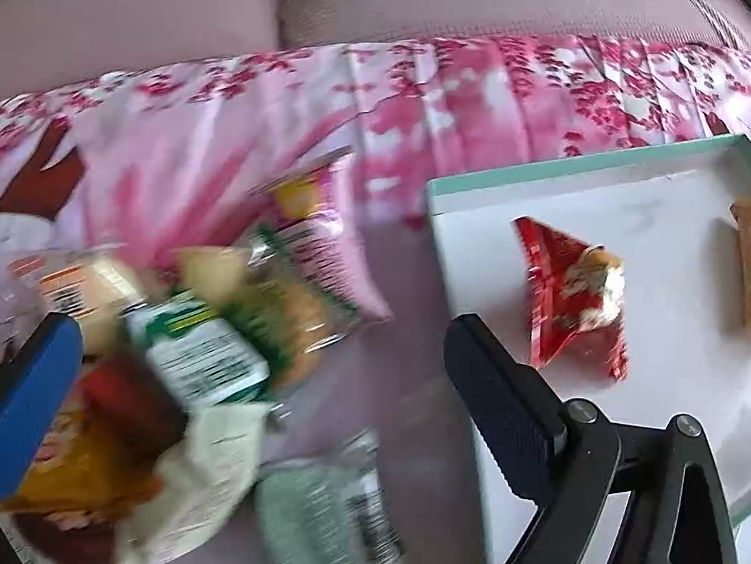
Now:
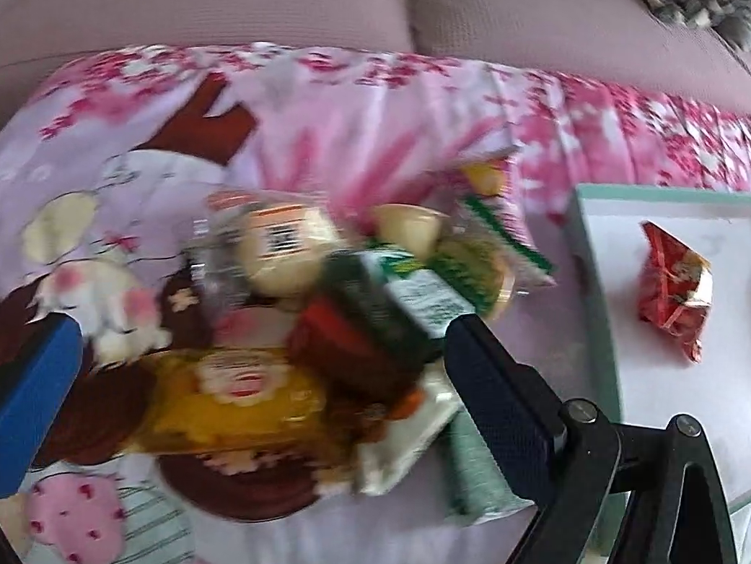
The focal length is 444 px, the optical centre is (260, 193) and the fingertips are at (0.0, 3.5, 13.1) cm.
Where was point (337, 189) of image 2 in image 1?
[152, 231]
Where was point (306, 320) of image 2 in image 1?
[87, 387]
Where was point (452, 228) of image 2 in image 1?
[249, 267]
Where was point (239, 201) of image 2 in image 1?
[32, 267]
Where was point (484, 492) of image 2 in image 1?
out of view
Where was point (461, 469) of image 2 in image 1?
[268, 542]
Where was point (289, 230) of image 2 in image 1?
[71, 293]
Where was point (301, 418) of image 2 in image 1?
[88, 484]
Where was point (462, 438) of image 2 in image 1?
[265, 509]
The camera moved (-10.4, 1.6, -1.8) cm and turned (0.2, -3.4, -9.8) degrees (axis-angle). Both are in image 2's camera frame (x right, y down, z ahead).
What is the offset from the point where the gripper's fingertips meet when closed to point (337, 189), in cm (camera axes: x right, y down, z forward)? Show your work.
Match in image 1: (152, 231)
Lens distortion: small
With the camera's turn undone = (152, 231) rotated by (-0.2, 3.4, 9.8) degrees = (174, 216)
Parallax in x = 174 - 337 = -163 px
Pixels from centre = 174 - 260 = -86 px
Depth = (focal length · move right - pixels from centre · move ahead) / parallax = (444 · (-10.4) - (-86) · (-1.8)) / (-163) = (-4617.6 - 154.8) / (-163) = -4772.4 / (-163) = 29.3 cm
Right of the camera = (x - centre x) · depth / focal length = (337 - 260) · 29.3 / 444 = 5.1 cm
Down from the camera = (y - centre y) · depth / focal length = (189 - 193) · 29.3 / 444 = -0.3 cm
Offset = (right, down, depth) - fingertips = (5.1, -0.3, 29.3) - (0.0, 3.5, 13.1) = (5.1, -3.8, 16.2) cm
If I closed now, would that point be between the fingertips? no
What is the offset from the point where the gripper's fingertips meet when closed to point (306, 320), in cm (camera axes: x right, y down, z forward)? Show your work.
Match in image 1: (87, 387)
Lens distortion: too large to triangulate
Estimated depth ≈ 20.0 cm
Right of the camera ≈ 2.2 cm
Down from the camera ≈ 5.9 cm
Offset = (right, down, depth) - fingertips = (2.2, 5.9, 20.0) - (0.0, 3.5, 13.1) = (2.2, 2.4, 6.9) cm
If I closed now, would that point be between the fingertips? no
